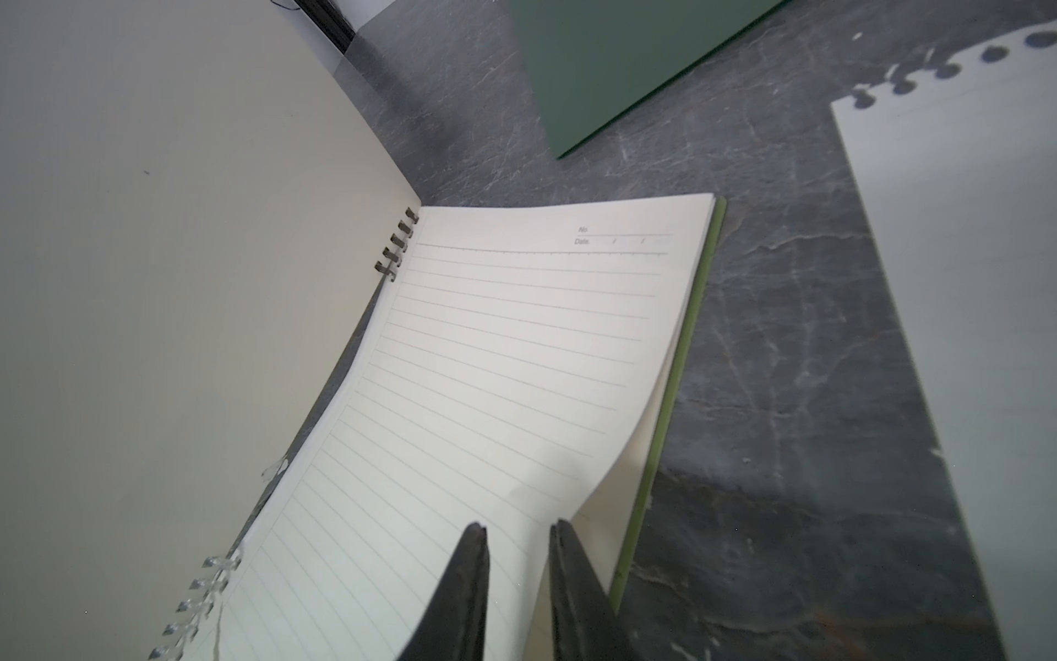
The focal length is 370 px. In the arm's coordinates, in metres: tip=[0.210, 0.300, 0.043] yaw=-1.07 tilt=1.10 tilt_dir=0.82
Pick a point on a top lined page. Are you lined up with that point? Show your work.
Top lined page: pixel (482, 416)
Spot straight below the gripper: (574, 546)
Error right in the picture: about -0.036 m
Error up in the picture: about 0.046 m
Picture right, in the arm's axes = (cos(yaw), sin(yaw)) = (cos(-1.07), sin(-1.07)) = (0.480, -0.877)
Picture up, in the arm's axes = (-sin(yaw), cos(yaw)) = (0.877, 0.480)
Move = error right * picture right + error up * picture up = -0.036 * (0.480, -0.877) + 0.046 * (0.877, 0.480) = (0.023, 0.054) m
New position = tip + move = (0.210, 0.300) + (0.023, 0.054) = (0.233, 0.354) m
Length of the move = sqrt(0.023^2 + 0.054^2) = 0.059 m
Lined up (within 0.02 m)? 0.059 >= 0.02, so no
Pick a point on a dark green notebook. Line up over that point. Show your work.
Dark green notebook: pixel (600, 51)
Spot straight below the gripper: (574, 546)
Error right in the picture: about 0.040 m
Error up in the picture: about 0.234 m
Picture right, in the arm's axes = (cos(yaw), sin(yaw)) = (cos(-1.07), sin(-1.07)) = (0.480, -0.877)
Picture up, in the arm's axes = (-sin(yaw), cos(yaw)) = (0.877, 0.480)
Move = error right * picture right + error up * picture up = 0.040 * (0.480, -0.877) + 0.234 * (0.877, 0.480) = (0.224, 0.077) m
New position = tip + move = (0.210, 0.300) + (0.224, 0.077) = (0.434, 0.377) m
Length of the move = sqrt(0.224^2 + 0.077^2) = 0.237 m
Lined up before moving (within 0.02 m)? 0.237 >= 0.02, so no
